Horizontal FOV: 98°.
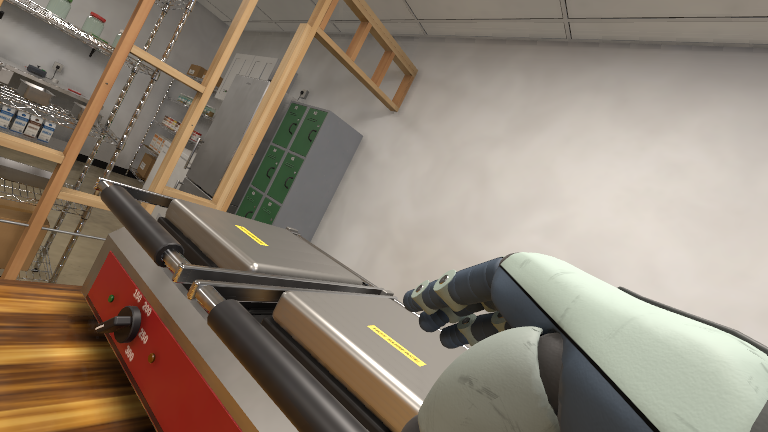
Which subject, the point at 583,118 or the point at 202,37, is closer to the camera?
the point at 583,118

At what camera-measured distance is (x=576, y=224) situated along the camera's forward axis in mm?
1924

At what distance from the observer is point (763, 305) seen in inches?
56.70

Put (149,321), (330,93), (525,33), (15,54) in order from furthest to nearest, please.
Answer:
(15,54)
(330,93)
(525,33)
(149,321)

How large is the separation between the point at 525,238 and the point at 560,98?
94.9 cm

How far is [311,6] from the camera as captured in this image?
3496mm

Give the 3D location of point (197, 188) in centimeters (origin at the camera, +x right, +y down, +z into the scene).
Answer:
(-177.4, -26.2, 319.7)

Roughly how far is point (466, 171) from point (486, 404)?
2.436 meters

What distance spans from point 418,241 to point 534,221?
0.800m

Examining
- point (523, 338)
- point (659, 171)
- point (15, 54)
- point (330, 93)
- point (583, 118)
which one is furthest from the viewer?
point (15, 54)

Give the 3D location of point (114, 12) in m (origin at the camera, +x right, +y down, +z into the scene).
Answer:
(-3.544, -2.676, 4.420)

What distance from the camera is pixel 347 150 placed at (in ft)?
9.928

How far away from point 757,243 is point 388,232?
1993 millimetres

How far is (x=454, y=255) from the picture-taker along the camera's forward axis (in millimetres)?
2284

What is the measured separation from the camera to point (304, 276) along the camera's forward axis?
44.7cm

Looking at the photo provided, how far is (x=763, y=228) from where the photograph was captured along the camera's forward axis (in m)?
1.504

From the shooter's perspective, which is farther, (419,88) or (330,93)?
(330,93)

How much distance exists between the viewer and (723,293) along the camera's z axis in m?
1.517

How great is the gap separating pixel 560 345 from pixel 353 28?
3993 millimetres

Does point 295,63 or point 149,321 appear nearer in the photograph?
point 149,321

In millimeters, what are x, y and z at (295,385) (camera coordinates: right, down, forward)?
(-55, 105, 208)

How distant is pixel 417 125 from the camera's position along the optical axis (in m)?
2.781

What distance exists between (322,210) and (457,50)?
1.781m
